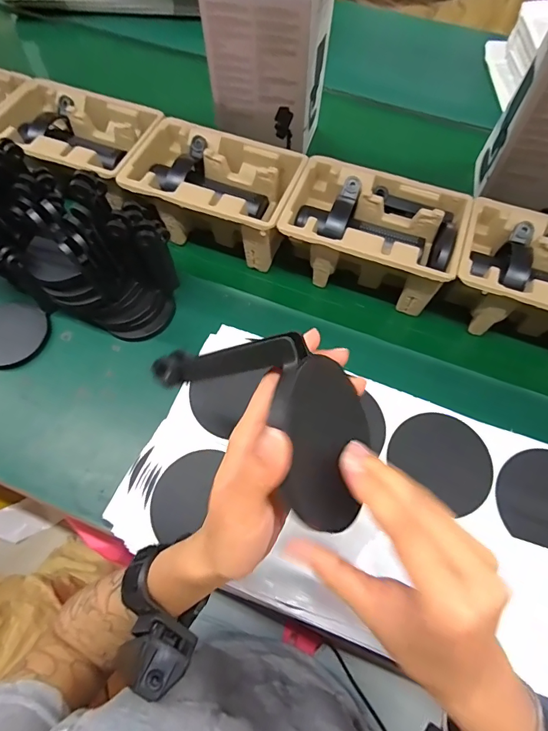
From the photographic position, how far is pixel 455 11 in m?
1.588

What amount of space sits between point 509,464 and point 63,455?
48.7cm

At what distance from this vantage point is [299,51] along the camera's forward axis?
566 mm

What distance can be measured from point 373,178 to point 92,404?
47.4 cm

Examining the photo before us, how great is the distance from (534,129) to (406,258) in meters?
0.272

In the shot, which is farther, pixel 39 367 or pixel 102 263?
pixel 39 367

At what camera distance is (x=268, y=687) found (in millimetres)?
397

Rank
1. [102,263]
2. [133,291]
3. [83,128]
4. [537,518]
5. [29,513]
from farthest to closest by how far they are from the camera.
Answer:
[29,513], [83,128], [133,291], [102,263], [537,518]

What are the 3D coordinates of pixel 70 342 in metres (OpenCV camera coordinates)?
(-0.273, -0.031, 0.559)

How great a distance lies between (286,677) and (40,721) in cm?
25.1

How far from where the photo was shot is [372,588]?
221mm

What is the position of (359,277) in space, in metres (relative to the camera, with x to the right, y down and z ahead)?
(0.124, -0.127, 0.604)

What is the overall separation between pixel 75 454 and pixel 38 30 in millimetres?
1218

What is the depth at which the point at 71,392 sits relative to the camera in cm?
54.1

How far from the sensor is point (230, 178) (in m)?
0.598

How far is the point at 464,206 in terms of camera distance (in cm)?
54.4

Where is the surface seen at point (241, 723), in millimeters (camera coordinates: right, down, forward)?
(-23, 258, 300)

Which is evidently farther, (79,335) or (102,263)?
(79,335)

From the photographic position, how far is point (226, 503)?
0.713 feet

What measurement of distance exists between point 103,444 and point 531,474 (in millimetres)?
463

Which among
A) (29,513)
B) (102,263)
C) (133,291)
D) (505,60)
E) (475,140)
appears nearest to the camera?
(102,263)

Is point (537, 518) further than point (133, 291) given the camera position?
No

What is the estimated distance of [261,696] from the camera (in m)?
0.385
